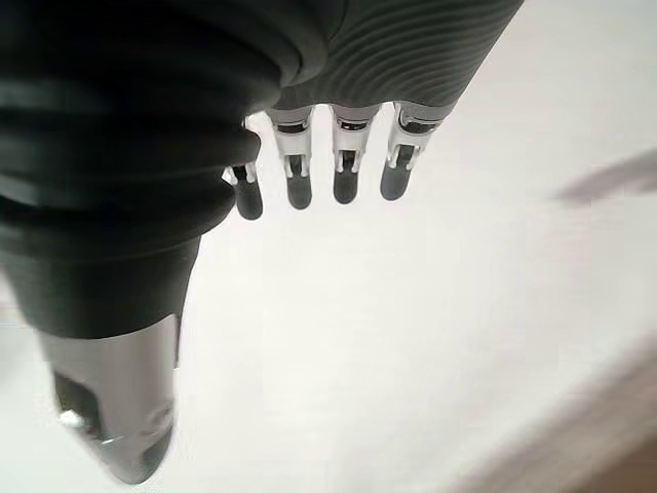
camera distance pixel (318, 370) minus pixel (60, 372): 11.1 inches
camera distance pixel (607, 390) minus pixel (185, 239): 8.2 inches
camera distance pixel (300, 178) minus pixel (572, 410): -4.2 inches
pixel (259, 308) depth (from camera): 16.4 inches
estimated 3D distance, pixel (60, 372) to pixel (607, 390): 14.5 inches
